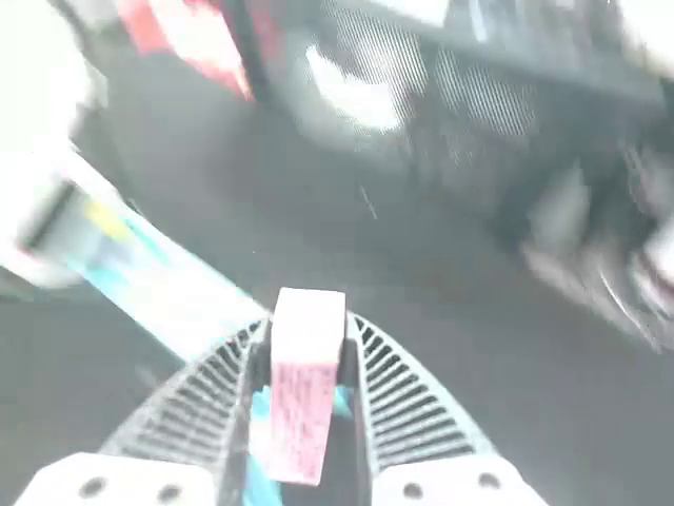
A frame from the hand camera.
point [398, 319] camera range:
424 millimeters
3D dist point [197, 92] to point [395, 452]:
614 millimeters
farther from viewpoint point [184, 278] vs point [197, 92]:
point [197, 92]
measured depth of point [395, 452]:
83 millimeters
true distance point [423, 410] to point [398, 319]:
336 millimeters
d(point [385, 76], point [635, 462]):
428 millimeters
